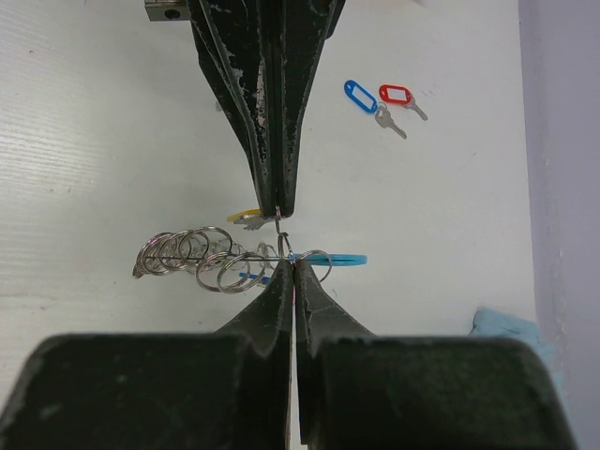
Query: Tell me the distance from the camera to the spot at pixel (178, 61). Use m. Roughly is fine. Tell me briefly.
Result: About 0.31 m from the camera.
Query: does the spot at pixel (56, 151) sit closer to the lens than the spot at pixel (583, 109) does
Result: yep
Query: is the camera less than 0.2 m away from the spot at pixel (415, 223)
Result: nope
